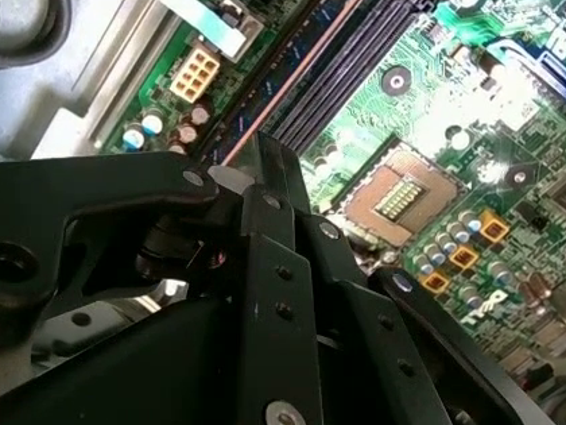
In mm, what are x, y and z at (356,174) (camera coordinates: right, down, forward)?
(31, -16, 231)

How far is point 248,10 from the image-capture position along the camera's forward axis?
18.6cm

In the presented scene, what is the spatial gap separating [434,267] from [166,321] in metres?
0.198

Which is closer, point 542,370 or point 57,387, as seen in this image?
point 57,387

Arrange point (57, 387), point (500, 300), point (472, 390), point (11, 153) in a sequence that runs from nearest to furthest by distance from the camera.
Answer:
point (57, 387)
point (472, 390)
point (11, 153)
point (500, 300)

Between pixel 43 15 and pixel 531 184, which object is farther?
pixel 531 184

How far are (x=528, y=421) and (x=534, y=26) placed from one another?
0.529 ft

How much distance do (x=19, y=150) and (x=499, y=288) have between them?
23.7 cm

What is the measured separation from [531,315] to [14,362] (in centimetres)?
27.7

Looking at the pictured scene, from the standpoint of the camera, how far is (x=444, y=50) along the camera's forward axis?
20.4cm

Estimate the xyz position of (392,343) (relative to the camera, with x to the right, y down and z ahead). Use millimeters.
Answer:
(18, 21, 89)

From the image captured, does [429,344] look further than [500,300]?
No

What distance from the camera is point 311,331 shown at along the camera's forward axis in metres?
0.083

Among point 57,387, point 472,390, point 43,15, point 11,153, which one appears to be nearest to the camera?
point 57,387

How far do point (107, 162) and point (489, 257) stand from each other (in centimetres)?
21.3

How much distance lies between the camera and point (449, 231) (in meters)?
0.250

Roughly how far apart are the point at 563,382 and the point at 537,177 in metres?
0.098

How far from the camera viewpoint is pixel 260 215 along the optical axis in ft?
0.365

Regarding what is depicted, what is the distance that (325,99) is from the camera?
20.4 centimetres

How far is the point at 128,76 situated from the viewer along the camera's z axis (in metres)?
0.206

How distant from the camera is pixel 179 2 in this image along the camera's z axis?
0.169 m

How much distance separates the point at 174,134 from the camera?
203mm

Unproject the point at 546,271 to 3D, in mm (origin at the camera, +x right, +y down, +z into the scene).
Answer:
(129, 29, 273)
